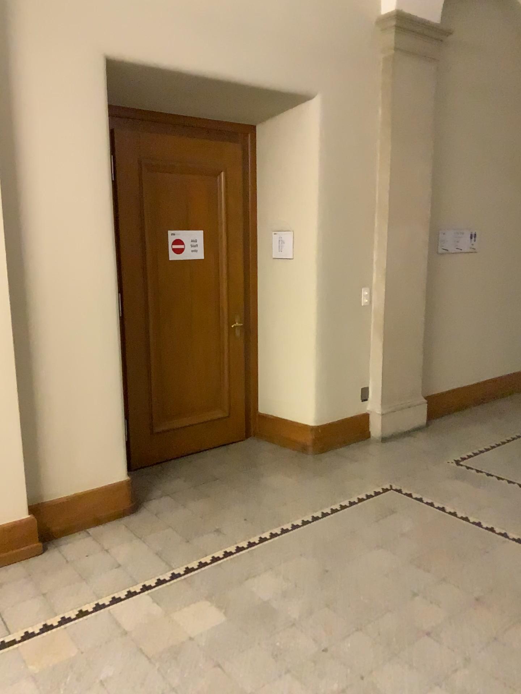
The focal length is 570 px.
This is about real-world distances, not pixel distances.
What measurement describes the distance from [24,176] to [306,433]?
271cm

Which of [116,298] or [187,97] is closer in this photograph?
[116,298]

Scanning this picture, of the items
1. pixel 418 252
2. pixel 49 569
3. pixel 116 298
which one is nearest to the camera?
pixel 49 569

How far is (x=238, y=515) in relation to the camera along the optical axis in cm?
352

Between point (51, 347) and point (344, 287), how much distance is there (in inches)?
92.0

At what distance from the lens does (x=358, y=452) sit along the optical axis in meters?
4.56

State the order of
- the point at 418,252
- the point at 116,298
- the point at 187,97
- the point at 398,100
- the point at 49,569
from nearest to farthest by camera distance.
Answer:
the point at 49,569, the point at 116,298, the point at 187,97, the point at 398,100, the point at 418,252

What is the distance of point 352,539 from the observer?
3223 millimetres

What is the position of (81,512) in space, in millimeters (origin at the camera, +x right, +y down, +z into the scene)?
(-1038, 1010, 3354)

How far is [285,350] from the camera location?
459cm

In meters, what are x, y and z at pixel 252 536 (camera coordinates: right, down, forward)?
(-0.04, 1.12, 3.26)

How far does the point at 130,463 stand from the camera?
4.16 metres

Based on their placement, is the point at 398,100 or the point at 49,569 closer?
the point at 49,569

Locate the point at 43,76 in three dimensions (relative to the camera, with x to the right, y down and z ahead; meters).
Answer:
(-1.10, -1.35, 2.93)

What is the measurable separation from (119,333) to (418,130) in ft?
9.49

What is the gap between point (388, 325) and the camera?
4.67 m

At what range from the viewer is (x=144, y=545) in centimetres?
318

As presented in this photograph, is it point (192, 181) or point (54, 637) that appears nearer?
point (54, 637)

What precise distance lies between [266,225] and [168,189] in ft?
2.84

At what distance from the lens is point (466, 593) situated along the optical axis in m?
2.71

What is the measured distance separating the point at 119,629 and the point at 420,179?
12.9 ft

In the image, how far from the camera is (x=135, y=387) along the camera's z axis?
4.10 meters

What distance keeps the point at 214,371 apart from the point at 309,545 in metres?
1.78
